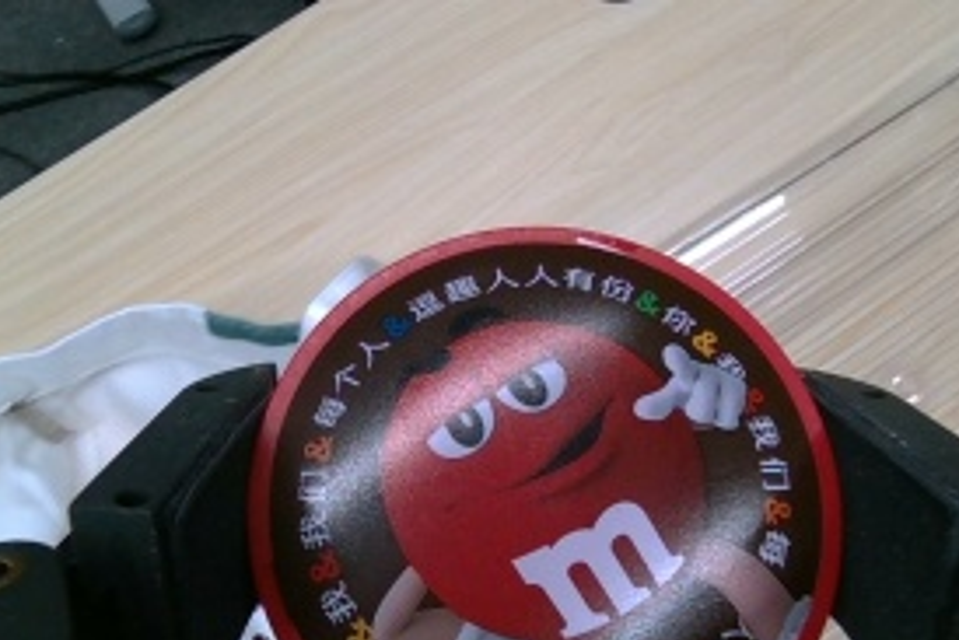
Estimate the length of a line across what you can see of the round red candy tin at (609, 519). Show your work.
Actual size ≈ 5.7 cm
Opposite edges: (253, 519), (838, 519)
Size in the image = 838 - 253 = 585 px
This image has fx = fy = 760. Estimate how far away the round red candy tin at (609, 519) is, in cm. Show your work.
Distance from the camera = focal length × actual size / size in the image = 760 × 5.7 / 585 = 7.4 cm
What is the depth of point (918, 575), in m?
0.069
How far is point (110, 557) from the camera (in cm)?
6.3
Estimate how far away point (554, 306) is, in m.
0.075
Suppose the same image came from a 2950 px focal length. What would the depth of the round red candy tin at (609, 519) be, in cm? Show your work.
Distance from the camera = focal length × actual size / size in the image = 2950 × 5.7 / 585 = 28.7 cm
